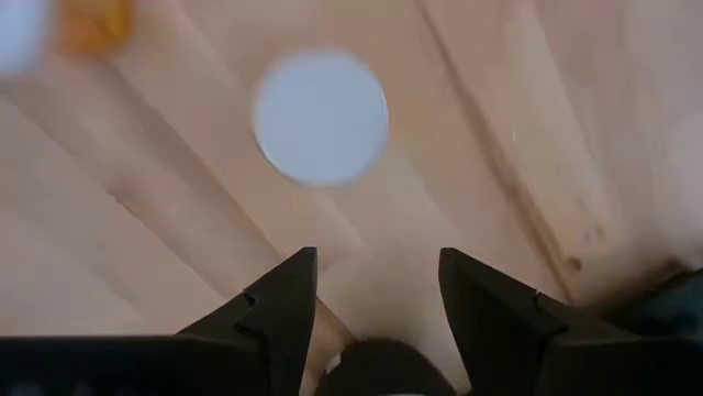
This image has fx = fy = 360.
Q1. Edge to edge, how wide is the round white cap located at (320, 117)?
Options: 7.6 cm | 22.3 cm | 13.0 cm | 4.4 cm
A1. 4.4 cm

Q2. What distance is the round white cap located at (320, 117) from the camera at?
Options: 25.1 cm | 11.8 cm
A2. 11.8 cm

